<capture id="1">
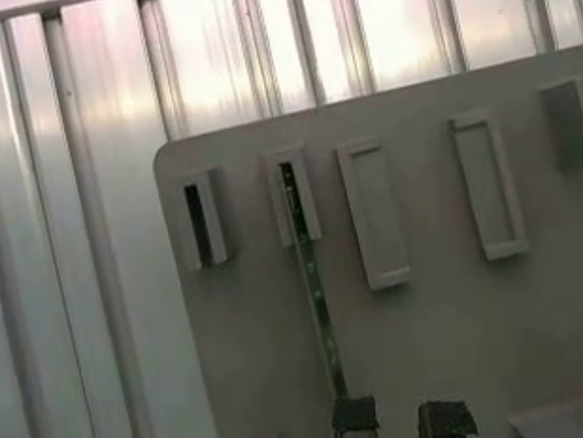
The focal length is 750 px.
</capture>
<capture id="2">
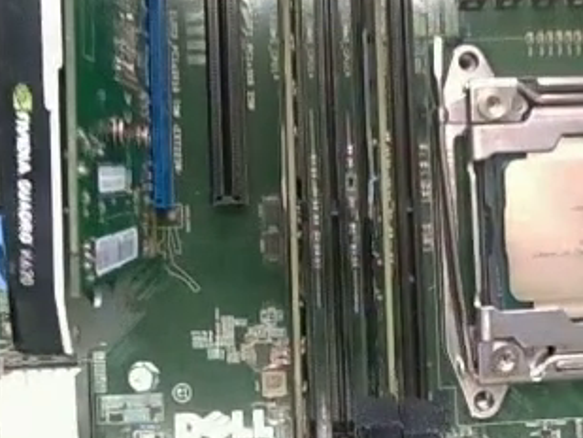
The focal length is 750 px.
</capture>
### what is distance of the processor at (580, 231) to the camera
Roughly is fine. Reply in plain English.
About 199 mm.

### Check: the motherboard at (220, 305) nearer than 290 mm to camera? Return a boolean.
True

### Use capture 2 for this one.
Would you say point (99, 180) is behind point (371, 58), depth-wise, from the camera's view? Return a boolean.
False

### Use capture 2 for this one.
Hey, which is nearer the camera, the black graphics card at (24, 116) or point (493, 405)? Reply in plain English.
The black graphics card at (24, 116) is closer to the camera.

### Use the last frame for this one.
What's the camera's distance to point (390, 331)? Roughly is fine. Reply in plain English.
Estimated at 207 mm.

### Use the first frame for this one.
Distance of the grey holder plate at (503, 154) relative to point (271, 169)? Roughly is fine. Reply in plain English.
It's about 91 mm.

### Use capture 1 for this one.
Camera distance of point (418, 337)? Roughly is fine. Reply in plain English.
Maybe 305 mm.

